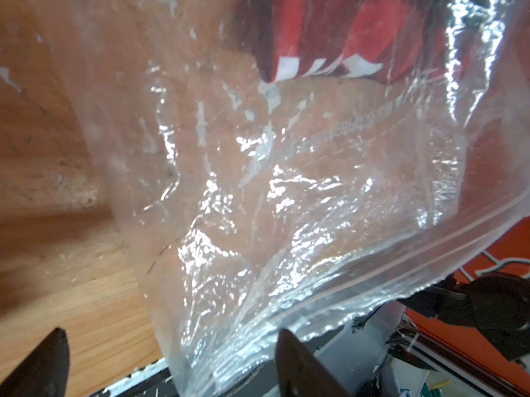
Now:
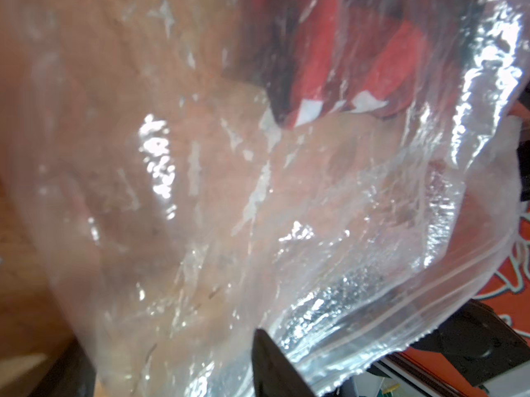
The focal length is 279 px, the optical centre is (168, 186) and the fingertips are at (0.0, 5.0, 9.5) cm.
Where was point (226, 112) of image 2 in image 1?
[226, 76]
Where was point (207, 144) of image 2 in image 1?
[211, 103]
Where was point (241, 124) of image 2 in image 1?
[240, 87]
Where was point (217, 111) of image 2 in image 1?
[218, 76]
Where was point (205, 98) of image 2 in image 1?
[206, 65]
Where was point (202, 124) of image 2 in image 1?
[206, 86]
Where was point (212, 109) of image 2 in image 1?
[213, 74]
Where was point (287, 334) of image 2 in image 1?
[287, 273]
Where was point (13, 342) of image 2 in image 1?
[69, 241]
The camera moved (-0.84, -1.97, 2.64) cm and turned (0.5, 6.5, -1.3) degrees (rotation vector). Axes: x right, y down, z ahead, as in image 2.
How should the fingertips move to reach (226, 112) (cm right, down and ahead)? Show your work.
Same point in image 1: (226, 76)
Lens distortion: small, but non-square pixels can throw off triangulation
Depth by eye: about 8.1 cm
Right of the camera = (x - centre x) * depth / focal length = (226 - 168) * 8.1 / 279 = 1.7 cm
Down from the camera = (y - centre y) * depth / focal length = (112 - 186) * 8.1 / 279 = -2.1 cm
From the fingertips = (right, down, depth) - fingertips = (1.7, -2.1, 8.1) - (0.0, 5.0, 9.5) = (1.7, -7.1, -1.4) cm
Would closing now pinch that exact spot? no
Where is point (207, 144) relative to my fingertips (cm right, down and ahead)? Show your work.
Same point in image 1: (211, 103)
Lens distortion: small, but non-square pixels can throw off triangulation
Depth by eye: about 8.3 cm
Right of the camera = (x - centre x) * depth / focal length = (207 - 168) * 8.3 / 279 = 1.2 cm
Down from the camera = (y - centre y) * depth / focal length = (144 - 186) * 8.3 / 279 = -1.2 cm
From the fingertips = (right, down, depth) - fingertips = (1.2, -1.2, 8.3) - (0.0, 5.0, 9.5) = (1.2, -6.2, -1.2) cm
Would closing now pinch that exact spot? no
